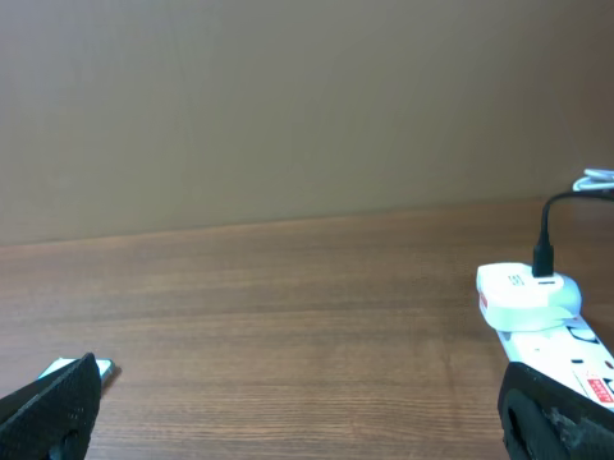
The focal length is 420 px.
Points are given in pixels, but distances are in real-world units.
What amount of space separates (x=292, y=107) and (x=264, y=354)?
340 millimetres

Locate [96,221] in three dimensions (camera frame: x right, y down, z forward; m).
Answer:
(-0.345, -0.014, 0.672)

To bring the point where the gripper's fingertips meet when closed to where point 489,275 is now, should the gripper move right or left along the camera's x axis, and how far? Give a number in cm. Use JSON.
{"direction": "right", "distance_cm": 15.4}

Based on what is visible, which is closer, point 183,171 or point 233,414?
point 233,414

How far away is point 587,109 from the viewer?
0.539 meters

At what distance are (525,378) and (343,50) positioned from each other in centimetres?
51.6

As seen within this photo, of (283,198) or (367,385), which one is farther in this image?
(283,198)

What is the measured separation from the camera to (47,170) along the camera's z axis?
63.8 centimetres

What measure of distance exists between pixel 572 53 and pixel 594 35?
28 millimetres

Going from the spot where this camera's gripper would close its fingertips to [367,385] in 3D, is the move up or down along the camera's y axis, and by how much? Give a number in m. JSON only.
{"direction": "down", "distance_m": 0.088}

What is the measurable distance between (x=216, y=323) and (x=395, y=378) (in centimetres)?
19.1

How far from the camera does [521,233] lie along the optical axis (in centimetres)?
50.7

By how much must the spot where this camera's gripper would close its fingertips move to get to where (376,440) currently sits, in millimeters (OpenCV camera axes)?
(49, 109, 189)

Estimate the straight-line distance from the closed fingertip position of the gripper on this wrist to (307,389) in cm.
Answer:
25.5

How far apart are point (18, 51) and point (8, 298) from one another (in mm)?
338

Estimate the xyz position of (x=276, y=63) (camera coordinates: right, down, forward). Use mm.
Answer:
(-40, -220, 543)

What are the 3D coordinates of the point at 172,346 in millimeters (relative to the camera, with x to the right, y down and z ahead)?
(-132, 114, 403)

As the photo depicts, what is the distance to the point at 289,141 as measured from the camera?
23.19 inches

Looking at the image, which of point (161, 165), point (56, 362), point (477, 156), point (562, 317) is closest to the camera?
point (562, 317)

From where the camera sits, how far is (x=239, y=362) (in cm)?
37.0

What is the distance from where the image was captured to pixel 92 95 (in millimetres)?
580

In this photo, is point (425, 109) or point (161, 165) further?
point (161, 165)

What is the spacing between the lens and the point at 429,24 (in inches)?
20.09

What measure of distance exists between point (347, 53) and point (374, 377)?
39.9 cm

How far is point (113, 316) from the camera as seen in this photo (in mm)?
464

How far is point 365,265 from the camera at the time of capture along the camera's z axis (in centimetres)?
49.1

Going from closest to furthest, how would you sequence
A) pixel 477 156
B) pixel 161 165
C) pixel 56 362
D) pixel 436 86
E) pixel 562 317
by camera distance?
1. pixel 562 317
2. pixel 56 362
3. pixel 436 86
4. pixel 477 156
5. pixel 161 165
